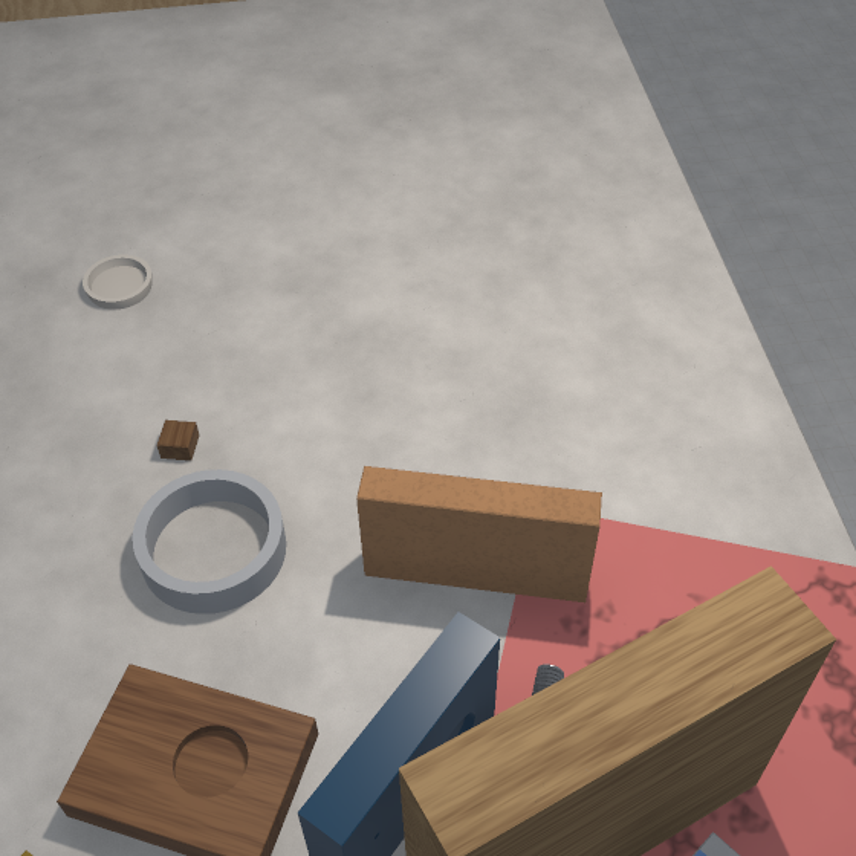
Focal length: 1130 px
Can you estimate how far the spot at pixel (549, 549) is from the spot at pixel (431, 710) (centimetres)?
13.7 cm.
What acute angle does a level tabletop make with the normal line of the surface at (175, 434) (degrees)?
90 degrees.
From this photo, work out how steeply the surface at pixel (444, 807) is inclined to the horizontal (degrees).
0 degrees.
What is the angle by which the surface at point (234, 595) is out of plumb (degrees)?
1 degree.
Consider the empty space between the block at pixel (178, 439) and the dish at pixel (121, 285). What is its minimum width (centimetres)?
13.1 cm.
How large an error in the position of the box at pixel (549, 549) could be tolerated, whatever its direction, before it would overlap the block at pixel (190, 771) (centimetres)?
10.5 cm.
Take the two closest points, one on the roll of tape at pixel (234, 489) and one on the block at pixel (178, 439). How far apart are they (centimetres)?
2.8 cm.
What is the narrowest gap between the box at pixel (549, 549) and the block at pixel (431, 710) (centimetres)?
6.7 cm.
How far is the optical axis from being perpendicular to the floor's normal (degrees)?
51 degrees.
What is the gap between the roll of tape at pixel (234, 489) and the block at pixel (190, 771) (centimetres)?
5.0 cm.
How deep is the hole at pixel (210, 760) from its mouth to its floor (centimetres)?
0.7 cm.
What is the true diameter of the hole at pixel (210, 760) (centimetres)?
4.0 cm.
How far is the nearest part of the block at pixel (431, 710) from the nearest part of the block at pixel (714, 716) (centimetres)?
1.9 cm.
